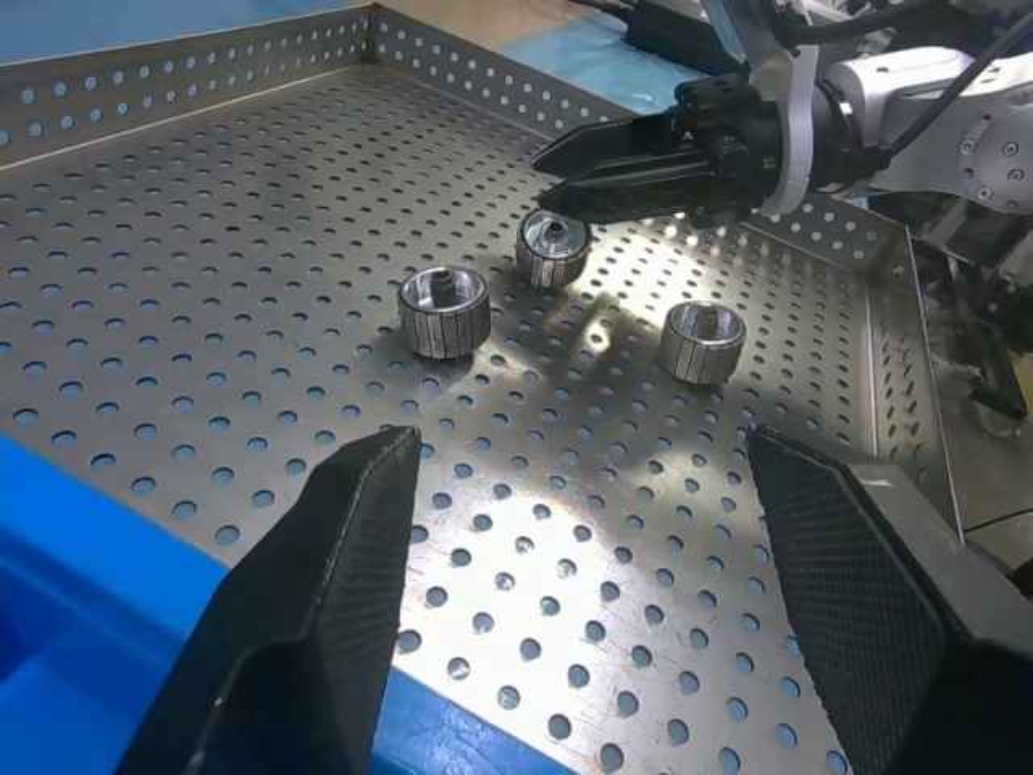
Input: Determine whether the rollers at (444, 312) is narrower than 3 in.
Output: yes
